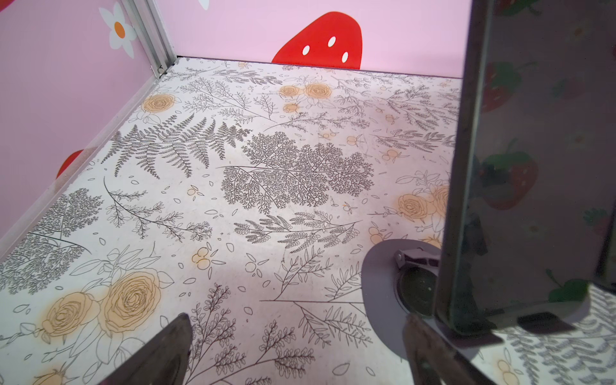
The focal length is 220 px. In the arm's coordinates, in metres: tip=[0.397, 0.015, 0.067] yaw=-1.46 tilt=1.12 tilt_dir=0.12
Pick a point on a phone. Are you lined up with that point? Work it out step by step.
Phone: at (529, 227)
Where the gripper would land if it went straight down: (298, 344)
Error right in the picture ≈ 0.093 m
Error up in the picture ≈ 0.027 m
Picture right, in the arm's axes = (cos(yaw), sin(yaw)) = (cos(-1.46), sin(-1.46)) = (0.111, -0.994)
Picture up, in the arm's axes = (-sin(yaw), cos(yaw)) = (0.994, 0.111)
Move = error right · picture right + error up · picture up = 0.093 · (0.111, -0.994) + 0.027 · (0.994, 0.111) = (0.037, -0.089) m
Goal = tip + move = (0.397, 0.015) + (0.037, -0.089) = (0.434, -0.074) m
Distance to move = √(0.037² + (-0.089)²) = 0.096 m
Lined up (within 0.02 m)? 0.096 ≥ 0.02, so no
